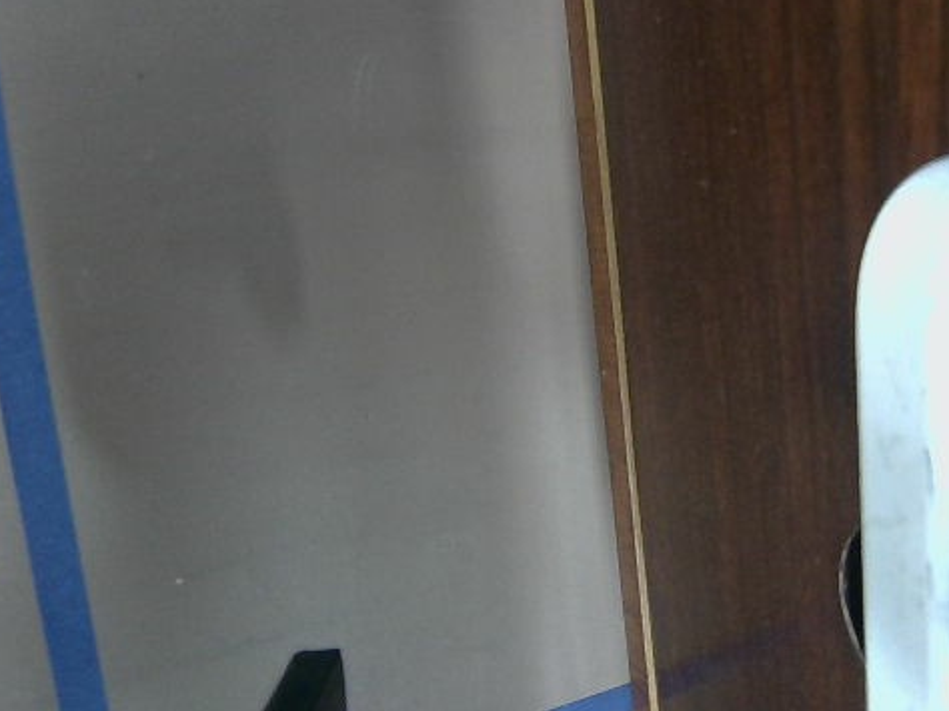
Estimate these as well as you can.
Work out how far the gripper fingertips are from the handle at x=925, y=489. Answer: 7 centimeters.
